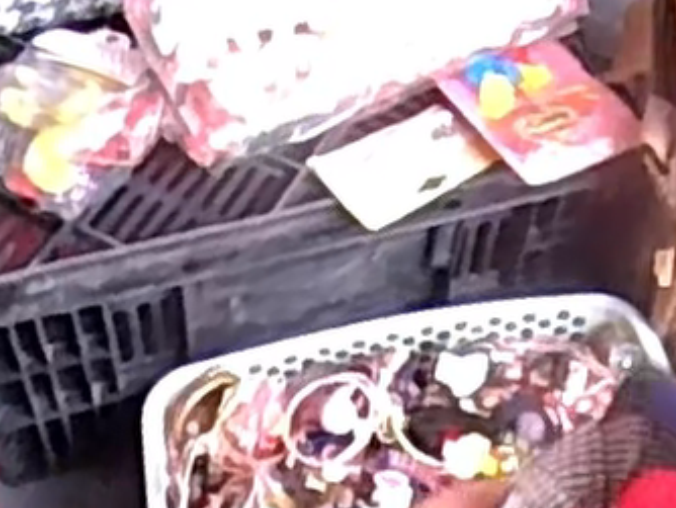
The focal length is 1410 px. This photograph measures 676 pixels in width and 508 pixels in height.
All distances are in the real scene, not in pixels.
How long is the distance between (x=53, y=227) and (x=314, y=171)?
0.140 metres

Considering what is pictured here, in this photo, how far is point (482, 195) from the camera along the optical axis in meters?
0.750

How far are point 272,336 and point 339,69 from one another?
7.14 inches

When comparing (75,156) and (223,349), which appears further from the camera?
(223,349)

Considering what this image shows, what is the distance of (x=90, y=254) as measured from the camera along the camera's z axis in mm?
732

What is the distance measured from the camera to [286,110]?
0.723 metres

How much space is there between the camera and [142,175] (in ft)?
2.502

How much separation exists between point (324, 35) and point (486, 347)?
21.3cm

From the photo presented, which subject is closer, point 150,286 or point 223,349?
point 150,286

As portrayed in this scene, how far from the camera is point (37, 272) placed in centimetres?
72.4

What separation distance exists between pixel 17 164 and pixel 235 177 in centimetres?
11.6

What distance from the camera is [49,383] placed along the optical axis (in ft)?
2.588

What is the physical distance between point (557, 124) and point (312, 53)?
0.137 metres

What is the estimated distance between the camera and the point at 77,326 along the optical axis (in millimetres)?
753

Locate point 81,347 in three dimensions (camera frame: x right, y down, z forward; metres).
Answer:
(-0.138, 0.050, 0.768)

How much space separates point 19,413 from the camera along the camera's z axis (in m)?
0.798

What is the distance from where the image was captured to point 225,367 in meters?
0.794

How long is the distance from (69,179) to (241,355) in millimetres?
155

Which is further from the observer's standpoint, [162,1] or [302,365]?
[302,365]

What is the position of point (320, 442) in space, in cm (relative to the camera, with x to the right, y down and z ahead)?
(-0.9, 10.2, 77.3)

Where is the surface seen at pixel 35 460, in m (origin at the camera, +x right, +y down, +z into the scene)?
(-0.181, 0.123, 0.860)
